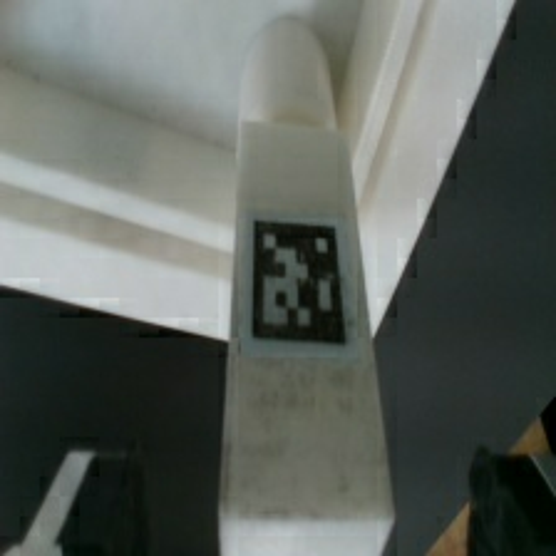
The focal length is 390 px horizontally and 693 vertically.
the leg at (299, 348) depth estimate = 82 mm
more distant of the spot at (284, 140) / the spot at (289, 299) = The spot at (284, 140)
the spot at (68, 150) depth = 131 mm
depth excess of the spot at (88, 328) over the spot at (11, 209) = 68 mm
the spot at (338, 75) depth from viewpoint = 143 mm
the leg at (299, 348) to the spot at (338, 75) dist = 80 mm
the spot at (261, 75) z-depth = 126 mm
